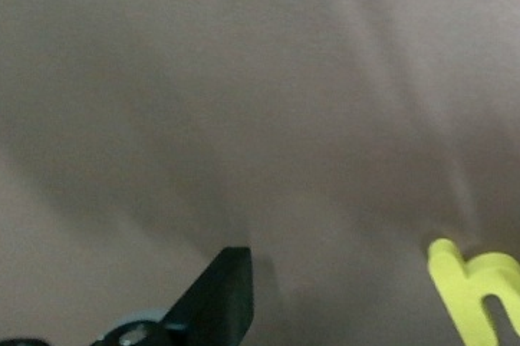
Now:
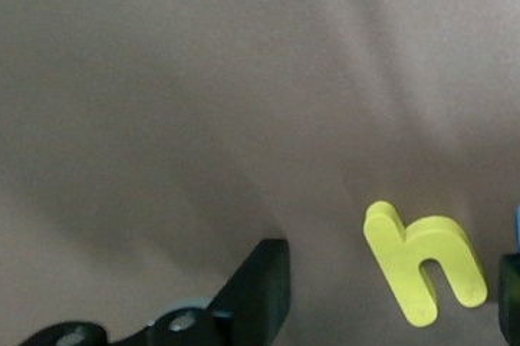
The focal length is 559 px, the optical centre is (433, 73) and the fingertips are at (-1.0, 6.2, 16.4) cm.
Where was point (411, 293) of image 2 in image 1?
[473, 326]
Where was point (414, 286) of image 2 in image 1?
[475, 319]
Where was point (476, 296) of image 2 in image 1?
out of view
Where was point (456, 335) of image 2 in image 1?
out of view
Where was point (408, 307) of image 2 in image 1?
[470, 339]
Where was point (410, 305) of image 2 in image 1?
[471, 337]
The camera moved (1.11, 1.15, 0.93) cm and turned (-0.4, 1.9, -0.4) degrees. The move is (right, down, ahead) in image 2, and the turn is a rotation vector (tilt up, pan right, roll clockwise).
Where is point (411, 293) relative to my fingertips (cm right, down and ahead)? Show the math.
Match in image 1: (473, 326)
Lens distortion: small
Without the rotation = (473, 326) rotated by (0.4, -1.9, 0.4) degrees = (453, 321)
Shift in x = 453 - 411 = 42 px
Pixels from centre = 453 - 433 = 20 px
Depth = (focal length * move right - pixels from centre * move ahead) / shift = (559 * 1.11 - 20 * 0.93) / 42 = (620.49 - 18.6) / 42 = 601.89 / 42 = 14.3 cm
Right of the camera = (x - centre x) * depth / focal length = (411 - 433) * 14.3 / 559 = -0.6 cm
Down from the camera = (y - centre y) * depth / focal length = (293 - 73) * 14.3 / 559 = 5.6 cm
From the fingertips = (right, down, depth) - fingertips = (-0.6, 5.6, 14.3) - (-1.0, 6.2, 16.4) = (0.4, -0.6, -2.1) cm
Between the fingers? yes
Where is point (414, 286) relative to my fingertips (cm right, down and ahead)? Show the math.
Match in image 1: (475, 319)
Lens distortion: small
Without the rotation = (475, 319) rotated by (0.4, -1.9, 0.4) degrees = (455, 314)
Shift in x = 455 - 414 = 41 px
Pixels from centre = 455 - 433 = 22 px
Depth = (focal length * move right - pixels from centre * move ahead) / shift = (559 * 1.11 - 22 * 0.93) / 41 = (620.49 - 20.46) / 41 = 600.03 / 41 = 14.6 cm
Right of the camera = (x - centre x) * depth / focal length = (414 - 433) * 14.6 / 559 = -0.5 cm
Down from the camera = (y - centre y) * depth / focal length = (286 - 73) * 14.6 / 559 = 5.6 cm
From the fingertips = (right, down, depth) - fingertips = (-0.5, 5.6, 14.6) - (-1.0, 6.2, 16.4) = (0.5, -0.6, -1.8) cm
Between the fingers? yes
